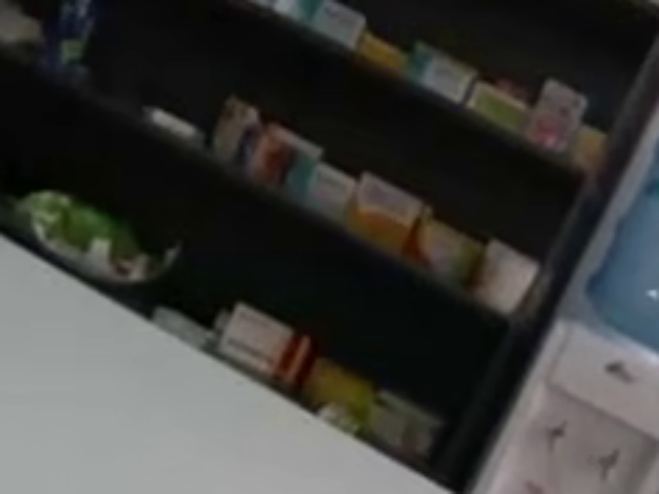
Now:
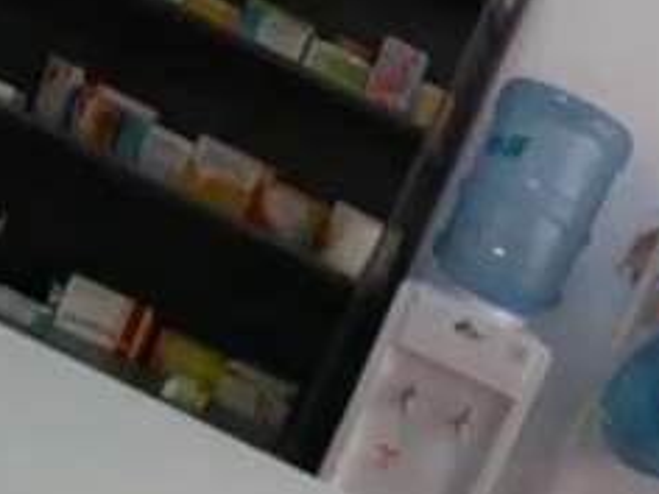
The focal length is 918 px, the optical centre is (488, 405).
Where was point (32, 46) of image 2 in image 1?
[215, 88]
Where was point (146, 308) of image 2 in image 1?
[303, 337]
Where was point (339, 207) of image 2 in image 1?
[493, 245]
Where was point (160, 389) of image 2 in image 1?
[314, 412]
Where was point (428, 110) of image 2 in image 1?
[587, 151]
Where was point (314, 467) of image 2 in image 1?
[460, 491]
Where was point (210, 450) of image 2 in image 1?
[404, 488]
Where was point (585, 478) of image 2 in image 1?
out of view
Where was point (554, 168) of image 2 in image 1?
out of view
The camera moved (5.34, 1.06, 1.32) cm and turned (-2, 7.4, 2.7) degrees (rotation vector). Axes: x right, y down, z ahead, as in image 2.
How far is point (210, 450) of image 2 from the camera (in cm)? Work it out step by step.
In image 1: (404, 488)
Lens distortion: small
Corrected for the turn = (404, 488) rotated by (2, -7.4, -2.7) degrees = (286, 464)
Disparity in x = 286 - 210 = 76 px
Pixels from centre = 286 - 488 = -202 px
Depth = (focal length · move right - pixels from centre · move ahead) / disparity = (918 · 5.34 - (-202) · 1.32) / 76 = (4902.12 - (-266.64)) / 76 = 5168.76 / 76 = 68.0 cm
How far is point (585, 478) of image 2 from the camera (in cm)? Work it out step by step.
In image 1: out of view, so can't triangulate
Depth by eye ≈ 205.2 cm
